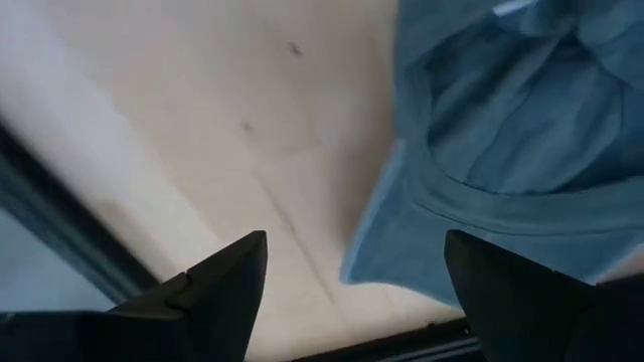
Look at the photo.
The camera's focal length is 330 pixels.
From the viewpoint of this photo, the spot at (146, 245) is 247 millimetres away.
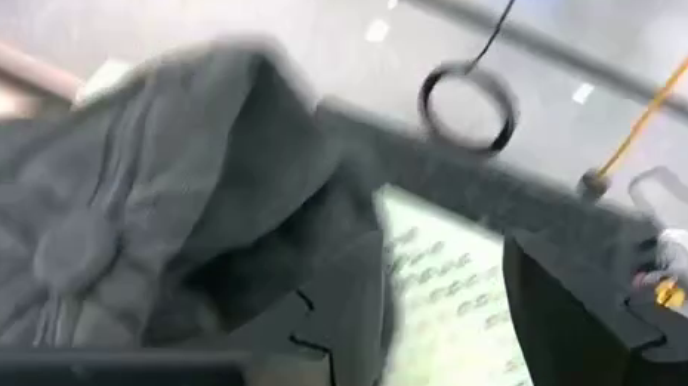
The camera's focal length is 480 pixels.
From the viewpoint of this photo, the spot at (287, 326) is 65 millimetres away.
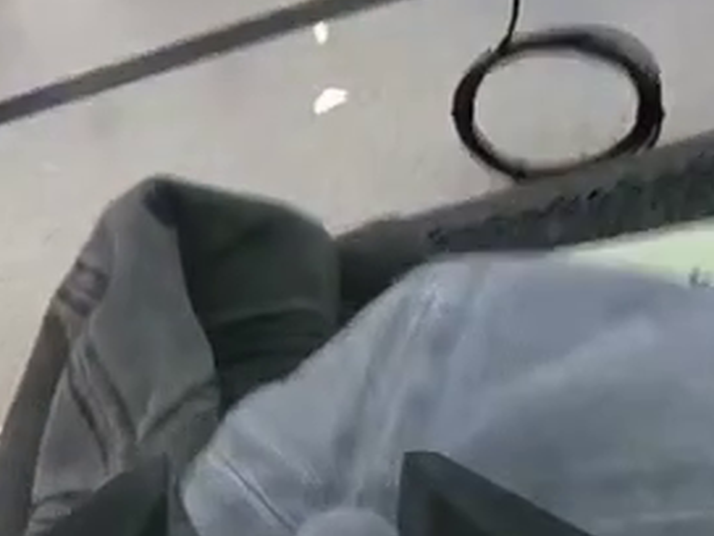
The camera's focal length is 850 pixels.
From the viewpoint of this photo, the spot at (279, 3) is 1898 millimetres away.
